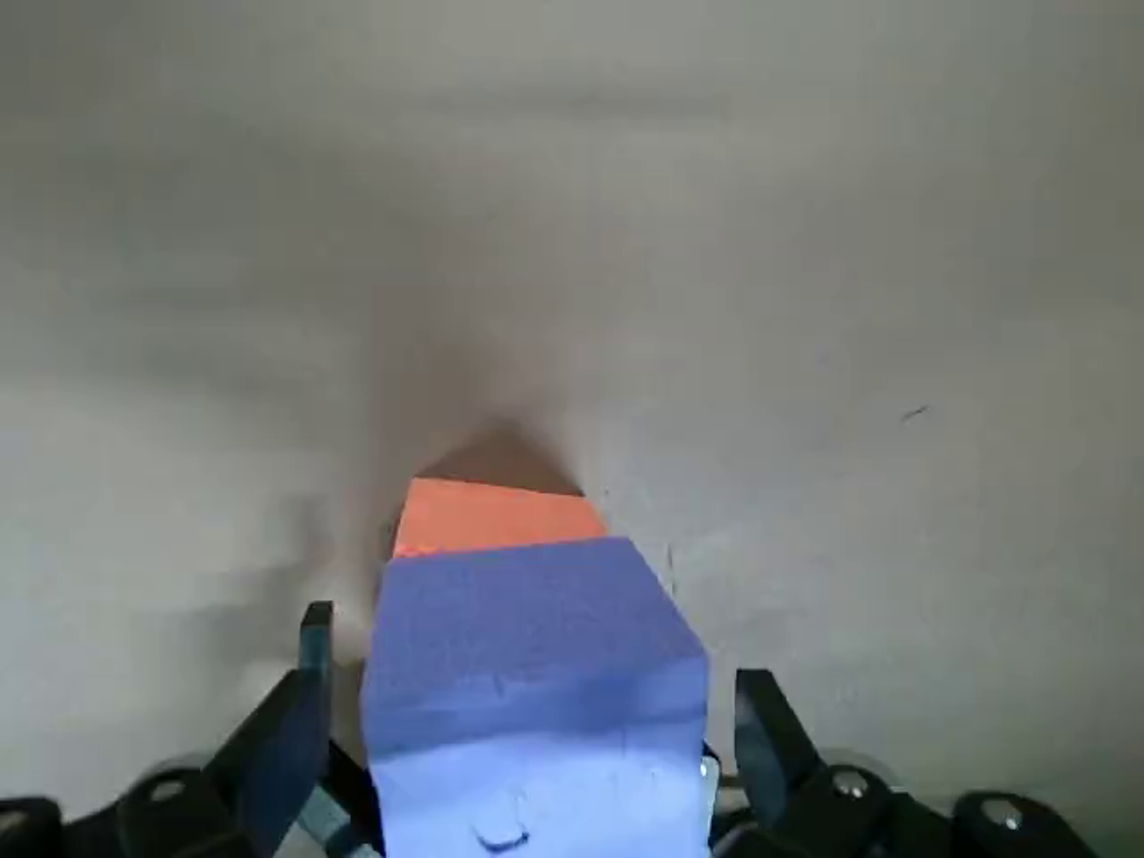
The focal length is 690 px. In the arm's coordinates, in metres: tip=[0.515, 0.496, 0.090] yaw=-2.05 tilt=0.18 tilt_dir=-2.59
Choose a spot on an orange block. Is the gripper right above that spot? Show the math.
Orange block: at (447, 517)
Going straight down, the gripper lands at: (536, 674)
Error right in the image ~ -0.020 m
Error up in the image ~ 0.023 m
Image right, in the arm's axes = (cos(yaw), sin(yaw)) = (cos(-2.05), sin(-2.05)) = (-0.461, -0.887)
Image up, in the arm's axes = (-sin(yaw), cos(yaw)) = (0.887, -0.461)
Move = error right * image right + error up * image up = -0.020 * (-0.461, -0.887) + 0.023 * (0.887, -0.461) = (0.030, 0.007) m
Target = tip + move = (0.515, 0.496) + (0.030, 0.007) = (0.545, 0.503) m
Distance to move = sqrt(0.030**2 + 0.007**2) = 0.031 m
Lined up (within 0.02 m)? 0.031 >= 0.02, so no
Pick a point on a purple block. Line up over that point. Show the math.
Purple block: at (533, 692)
Going straight down, the gripper lands at: (536, 674)
Error right in the image ~ -0.004 m
Error up in the image ~ 0.021 m, after correcting for the viewing angle (in raw pixels, the point is below the landing spot)
Image right, in the arm's axes = (cos(yaw), sin(yaw)) = (cos(-2.05), sin(-2.05)) = (-0.461, -0.887)
Image up, in the arm's axes = (-sin(yaw), cos(yaw)) = (0.887, -0.461)
Move = error right * image right + error up * image up = -0.004 * (-0.461, -0.887) + 0.021 * (0.887, -0.461) = (0.020, -0.006) m
Target = tip + move = (0.515, 0.496) + (0.020, -0.006) = (0.535, 0.490) m
Distance to move = sqrt(0.020**2 + (-0.006)**2) = 0.021 m
Lined up to begin with (within 0.02 m)? 0.021 >= 0.02, so no
